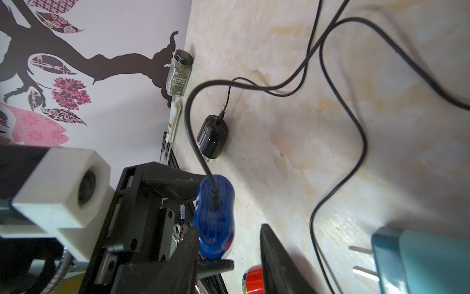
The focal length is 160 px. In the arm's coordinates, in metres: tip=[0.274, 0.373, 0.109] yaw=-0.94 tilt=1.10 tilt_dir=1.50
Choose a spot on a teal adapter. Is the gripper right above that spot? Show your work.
Teal adapter: at (419, 259)
Spot straight below the gripper: (319, 211)
Offset right in the picture ~ 0.062 m
Offset up in the picture ~ -0.006 m
Picture right, in the arm's axes = (cos(yaw), sin(yaw)) = (cos(-0.94), sin(-0.94)) = (0.590, -0.808)
Picture up, in the arm's axes = (-sin(yaw), cos(yaw)) = (0.808, 0.590)
Move = offset right * picture right + offset up * picture up = 0.062 * (0.590, -0.808) + (-0.006) * (0.808, 0.590) = (0.032, -0.054) m
Target = tip + move = (0.274, 0.373) + (0.032, -0.054) = (0.306, 0.319) m
Length of the move = sqrt(0.032**2 + (-0.054)**2) = 0.063 m
Lined up (within 0.02 m)? 0.063 >= 0.02, so no
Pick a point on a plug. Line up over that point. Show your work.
Plug: at (215, 198)
Spot straight below the gripper: (319, 211)
Offset right in the picture ~ -0.023 m
Offset up in the picture ~ 0.016 m
Picture right, in the arm's axes = (cos(yaw), sin(yaw)) = (cos(-0.94), sin(-0.94)) = (0.590, -0.808)
Picture up, in the arm's axes = (-sin(yaw), cos(yaw)) = (0.808, 0.590)
Move = offset right * picture right + offset up * picture up = -0.023 * (0.590, -0.808) + 0.016 * (0.808, 0.590) = (-0.001, 0.028) m
Target = tip + move = (0.274, 0.373) + (-0.001, 0.028) = (0.273, 0.401) m
Length of the move = sqrt((-0.001)**2 + 0.028**2) = 0.028 m
Lined up already (within 0.02 m)? 0.028 >= 0.02, so no
